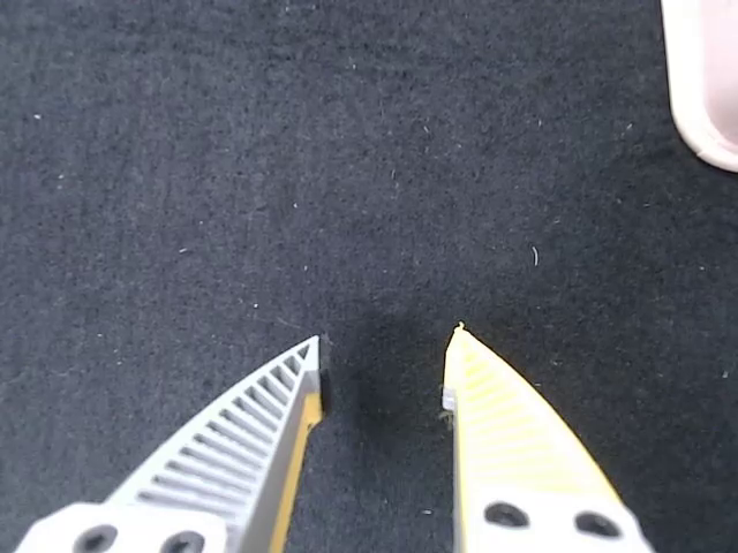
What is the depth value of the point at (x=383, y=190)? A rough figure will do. The point at (x=383, y=190) sits about 6in away.
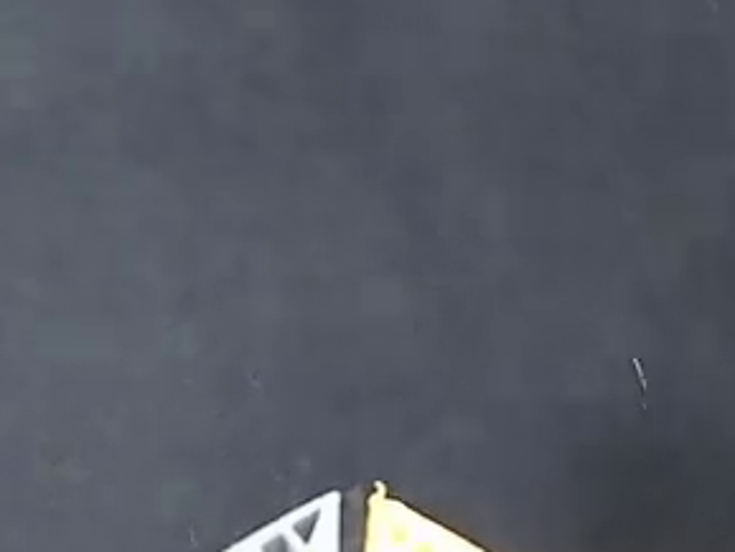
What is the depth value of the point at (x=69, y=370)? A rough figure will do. The point at (x=69, y=370) sits about 8in away.
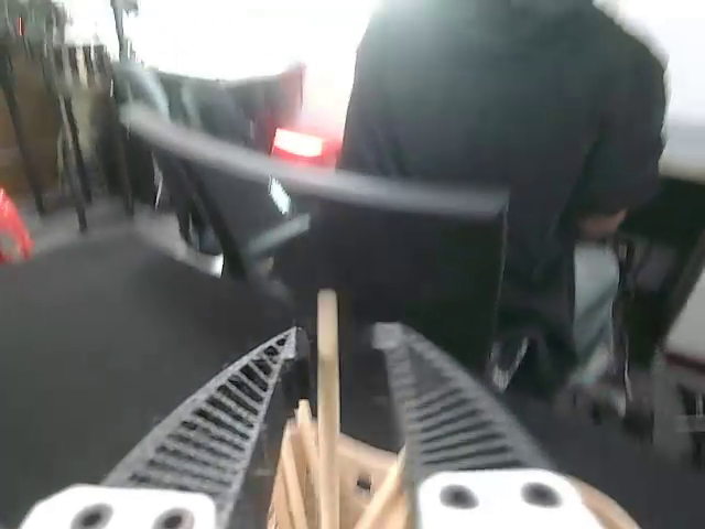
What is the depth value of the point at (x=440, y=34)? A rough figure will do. The point at (x=440, y=34) sits about 20in away.
